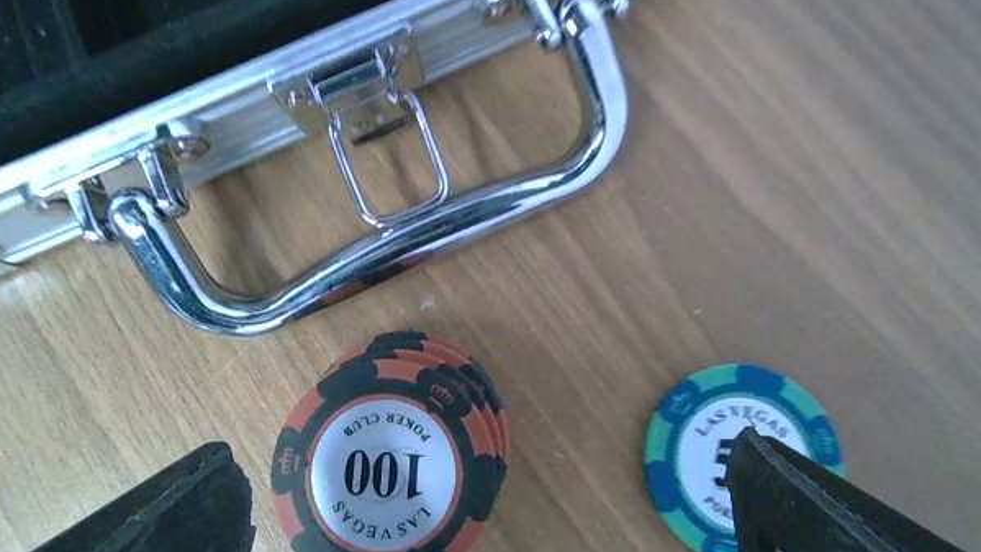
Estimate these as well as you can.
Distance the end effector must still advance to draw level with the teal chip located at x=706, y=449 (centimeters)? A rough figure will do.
The teal chip located at x=706, y=449: 3 cm.
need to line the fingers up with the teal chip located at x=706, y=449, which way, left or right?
Looks like right.
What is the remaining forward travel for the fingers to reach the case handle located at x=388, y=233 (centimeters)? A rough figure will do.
5 cm in the pointing direction.
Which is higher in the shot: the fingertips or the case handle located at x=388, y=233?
The case handle located at x=388, y=233 is higher in the shot.
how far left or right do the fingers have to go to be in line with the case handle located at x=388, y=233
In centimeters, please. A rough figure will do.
Maybe 2 cm left.
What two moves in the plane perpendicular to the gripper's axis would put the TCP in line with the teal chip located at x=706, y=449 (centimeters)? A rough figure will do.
Shift 4 cm right and 2 cm down.
